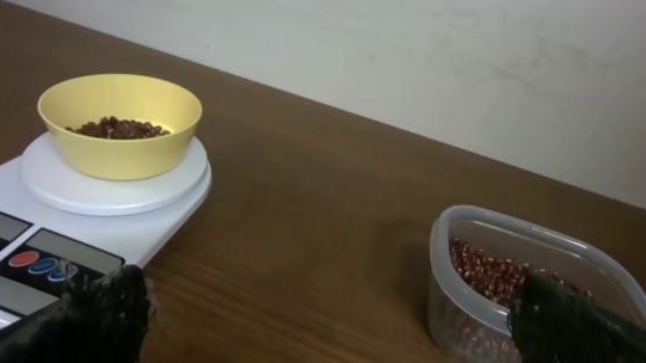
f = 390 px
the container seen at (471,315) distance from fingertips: 7.2in.
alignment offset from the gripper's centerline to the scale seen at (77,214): 7.6in to the left and 3.7in down.
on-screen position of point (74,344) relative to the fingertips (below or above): Below.
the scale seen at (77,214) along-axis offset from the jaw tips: 6.6in.
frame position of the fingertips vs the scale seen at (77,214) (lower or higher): Lower.
